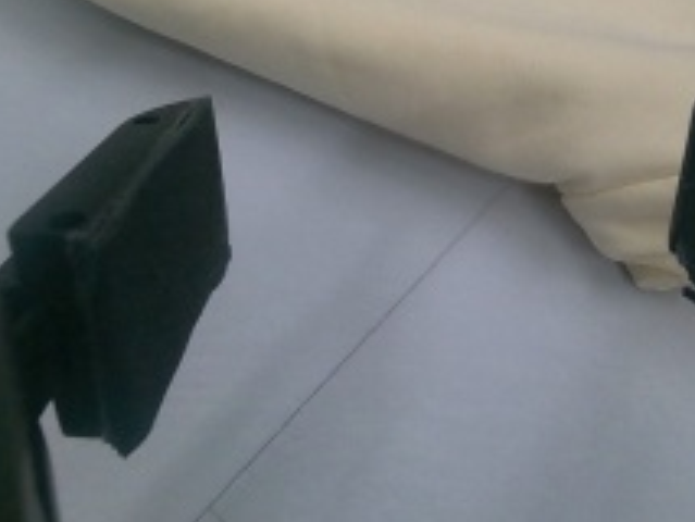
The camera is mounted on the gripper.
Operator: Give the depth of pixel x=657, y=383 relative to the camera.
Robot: 17 centimeters
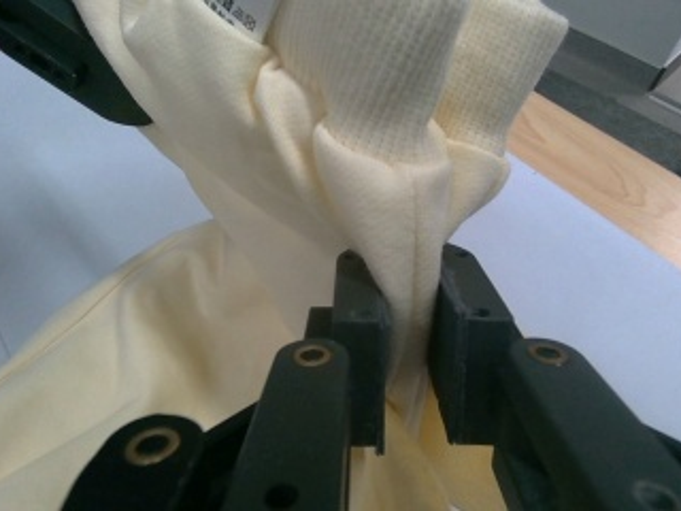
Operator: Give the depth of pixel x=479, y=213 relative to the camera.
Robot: 28 centimeters
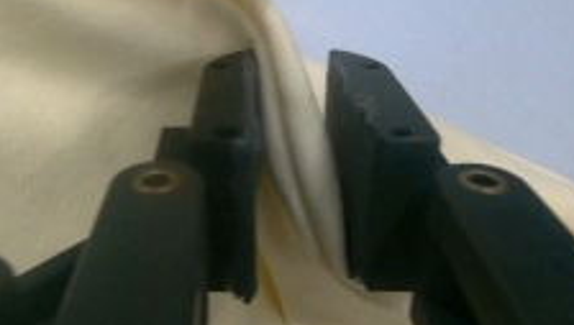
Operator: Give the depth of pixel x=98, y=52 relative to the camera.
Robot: 12 centimeters
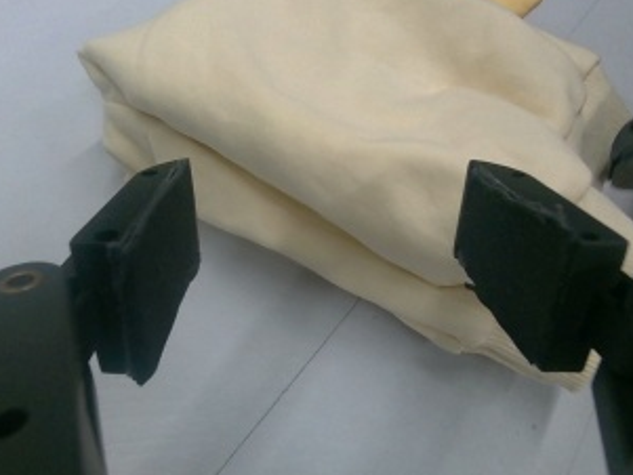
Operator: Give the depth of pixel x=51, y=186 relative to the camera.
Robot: 18 centimeters
